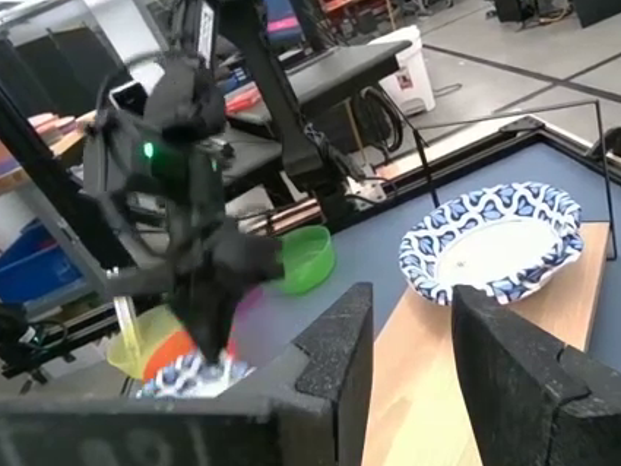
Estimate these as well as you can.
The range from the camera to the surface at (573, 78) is 3.776 m.
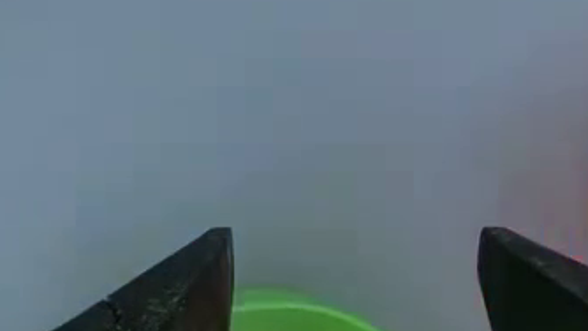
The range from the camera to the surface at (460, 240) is 0.238 m.
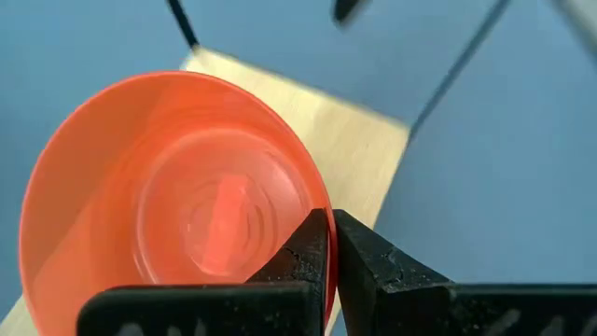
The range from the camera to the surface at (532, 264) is 0.264 m.
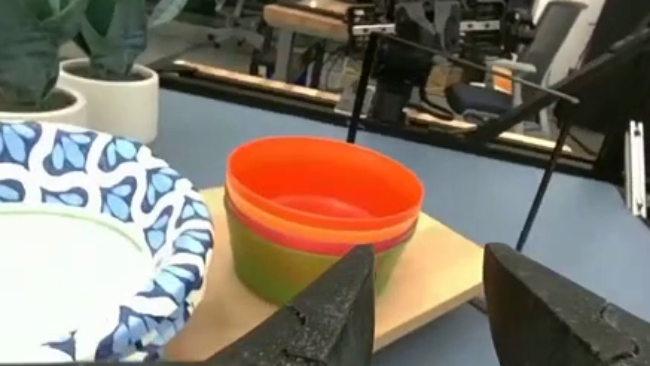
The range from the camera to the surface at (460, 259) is 0.364 m.
